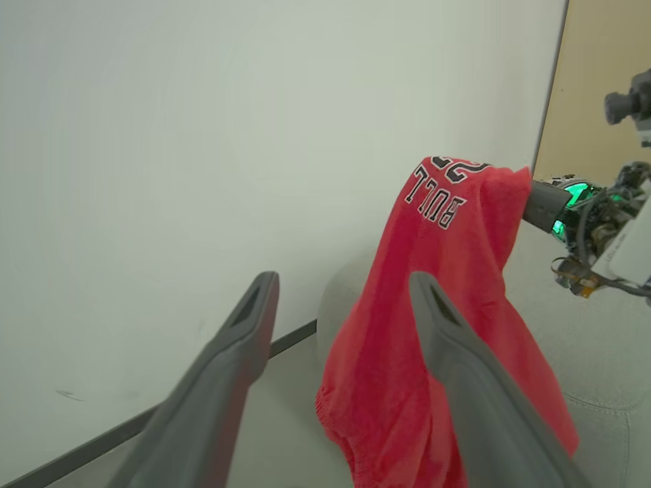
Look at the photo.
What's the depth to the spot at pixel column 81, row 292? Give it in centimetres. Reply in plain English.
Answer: Seen from the camera, the spot at pixel column 81, row 292 lies at a depth of 60.0 cm.
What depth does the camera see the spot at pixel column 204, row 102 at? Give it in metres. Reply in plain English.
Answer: The camera sees the spot at pixel column 204, row 102 at a depth of 0.646 m.
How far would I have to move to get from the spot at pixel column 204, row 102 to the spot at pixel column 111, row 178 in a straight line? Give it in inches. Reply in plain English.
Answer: The spot at pixel column 111, row 178 lies at a distance from the spot at pixel column 204, row 102 of about 8.6 in.
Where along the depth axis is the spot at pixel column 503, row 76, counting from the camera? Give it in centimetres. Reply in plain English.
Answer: In this image, the depth of the spot at pixel column 503, row 76 is roughly 131.9 cm.
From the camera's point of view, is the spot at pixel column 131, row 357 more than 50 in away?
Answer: No.
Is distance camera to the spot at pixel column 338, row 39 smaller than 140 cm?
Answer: Yes.
